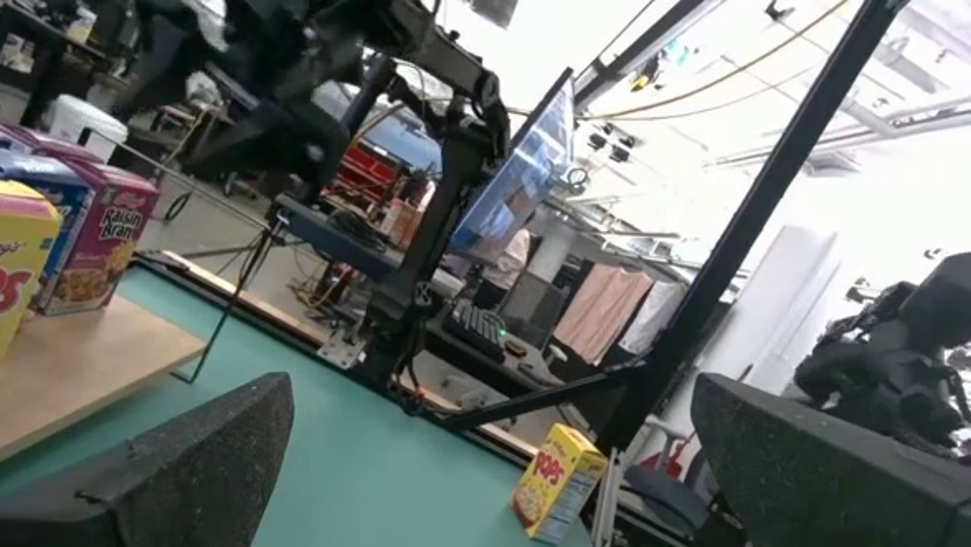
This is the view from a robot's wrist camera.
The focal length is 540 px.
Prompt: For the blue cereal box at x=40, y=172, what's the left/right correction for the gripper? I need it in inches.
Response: left: 10.6 in

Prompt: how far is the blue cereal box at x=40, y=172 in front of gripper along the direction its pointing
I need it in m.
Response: about 0.246 m

